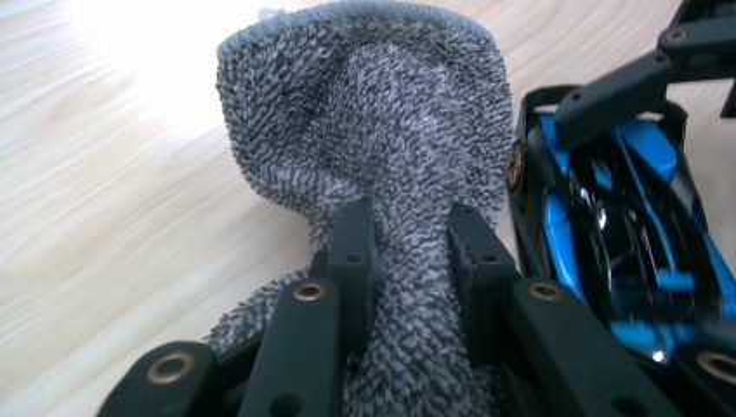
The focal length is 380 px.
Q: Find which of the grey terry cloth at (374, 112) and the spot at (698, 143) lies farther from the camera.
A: Looks like the spot at (698, 143).
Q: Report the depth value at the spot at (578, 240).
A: 129 millimeters or so.
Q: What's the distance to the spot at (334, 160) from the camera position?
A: Approximately 98 millimeters.
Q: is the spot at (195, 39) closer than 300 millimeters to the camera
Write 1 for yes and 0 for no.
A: 1
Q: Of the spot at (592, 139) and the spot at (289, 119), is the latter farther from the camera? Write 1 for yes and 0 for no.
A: 0
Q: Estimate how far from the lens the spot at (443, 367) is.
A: 69 millimeters or so.
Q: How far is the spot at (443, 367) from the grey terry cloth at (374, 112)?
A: They're about 59 millimeters apart.
